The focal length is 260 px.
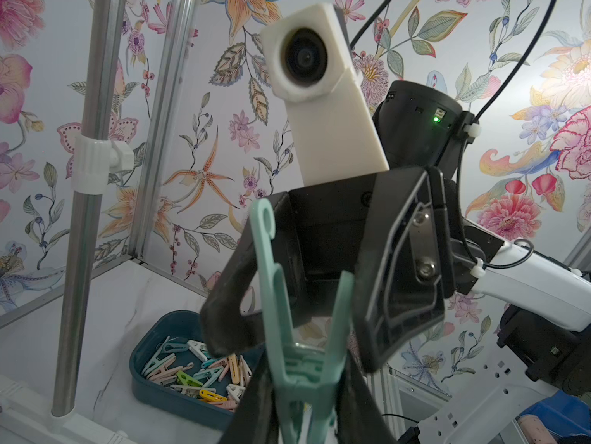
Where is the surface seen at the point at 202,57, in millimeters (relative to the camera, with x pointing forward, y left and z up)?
(633, 221, 371)

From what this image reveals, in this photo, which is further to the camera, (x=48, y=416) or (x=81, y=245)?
(x=48, y=416)

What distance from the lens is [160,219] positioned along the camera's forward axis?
2.556ft

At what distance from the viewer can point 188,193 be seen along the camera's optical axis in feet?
2.419

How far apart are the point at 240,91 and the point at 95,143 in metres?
0.453

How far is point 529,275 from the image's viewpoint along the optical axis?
0.252 metres

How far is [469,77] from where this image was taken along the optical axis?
52.0 cm

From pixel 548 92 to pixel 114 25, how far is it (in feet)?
2.374

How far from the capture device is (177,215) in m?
0.764

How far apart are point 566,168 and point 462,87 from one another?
0.273 meters

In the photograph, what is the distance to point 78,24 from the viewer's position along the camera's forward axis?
450 mm

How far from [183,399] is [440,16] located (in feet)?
2.637

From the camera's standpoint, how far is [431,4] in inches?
19.81

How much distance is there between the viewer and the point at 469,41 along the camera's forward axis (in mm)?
504

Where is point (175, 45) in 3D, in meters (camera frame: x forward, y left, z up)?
(0.616, 0.279, 0.385)

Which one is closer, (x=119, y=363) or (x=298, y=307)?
(x=298, y=307)

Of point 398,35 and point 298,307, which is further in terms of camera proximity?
point 398,35
